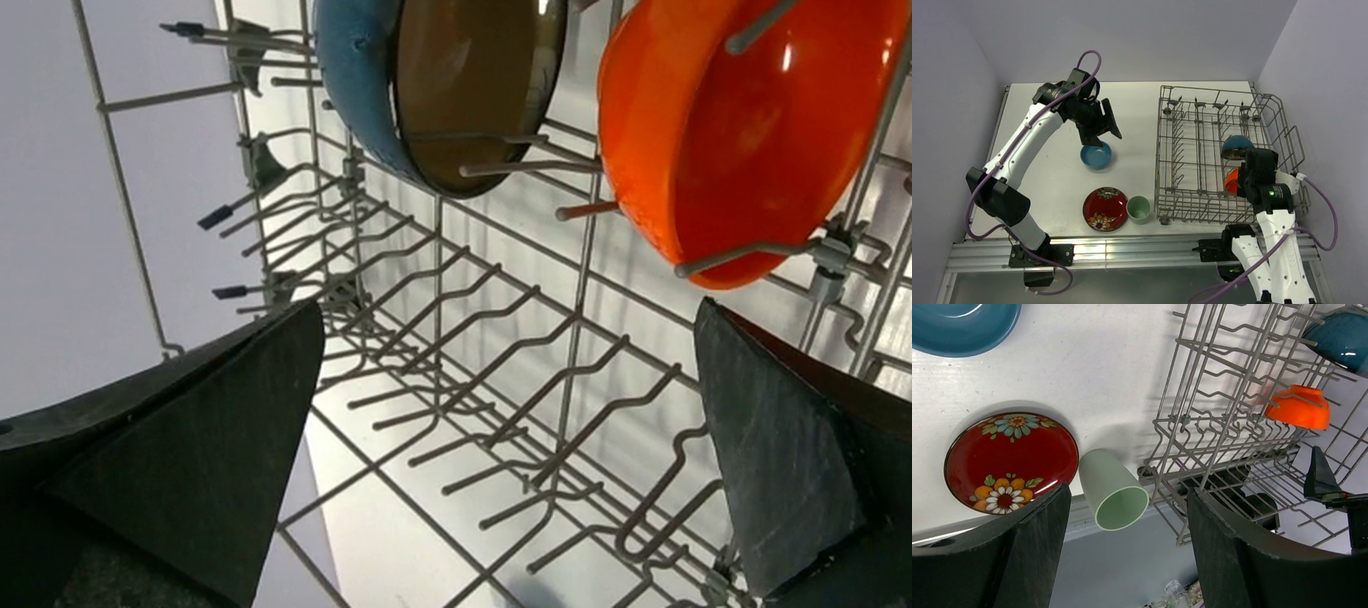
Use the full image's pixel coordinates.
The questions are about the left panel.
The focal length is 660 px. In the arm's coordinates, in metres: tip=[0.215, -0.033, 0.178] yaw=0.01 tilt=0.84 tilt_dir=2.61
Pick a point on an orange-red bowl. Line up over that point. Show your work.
Orange-red bowl: at (749, 94)
Going straight down, the gripper lands at: (665, 230)
Gap right in the picture: about -0.010 m (measured in the arm's xy plane; from this camera angle, the point appears right of the landing spot)
Gap up in the picture: about 0.026 m
Picture right, in the arm's axes = (cos(yaw), sin(yaw)) = (cos(0.01), sin(0.01)) = (1.000, 0.010)
Picture up, in the arm's axes = (-sin(yaw), cos(yaw)) = (-0.010, 1.000)
Move = gap right * picture right + gap up * picture up = -0.010 * (1.000, 0.010) + 0.026 * (-0.010, 1.000) = (-0.010, 0.026) m
Target = tip + move = (0.215, -0.033) + (-0.010, 0.026) = (0.205, -0.007) m
Length of the move = sqrt((-0.010)^2 + 0.026^2) = 0.028 m
Already lined up (within 0.02 m)? 0.028 >= 0.02, so no
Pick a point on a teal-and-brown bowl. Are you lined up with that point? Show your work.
Teal-and-brown bowl: at (448, 27)
Going straight down, the gripper lands at: (665, 230)
Gap right in the picture: about -0.133 m
Gap up in the picture: about 0.038 m
Picture right, in the arm's axes = (cos(yaw), sin(yaw)) = (cos(0.01), sin(0.01)) = (1.000, 0.010)
Picture up, in the arm's axes = (-sin(yaw), cos(yaw)) = (-0.010, 1.000)
Move = gap right * picture right + gap up * picture up = -0.133 * (1.000, 0.010) + 0.038 * (-0.010, 1.000) = (-0.133, 0.037) m
Target = tip + move = (0.215, -0.033) + (-0.133, 0.037) = (0.082, 0.004) m
Length of the move = sqrt((-0.133)^2 + 0.037^2) = 0.138 m
Lined up (within 0.02 m)? 0.138 >= 0.02, so no
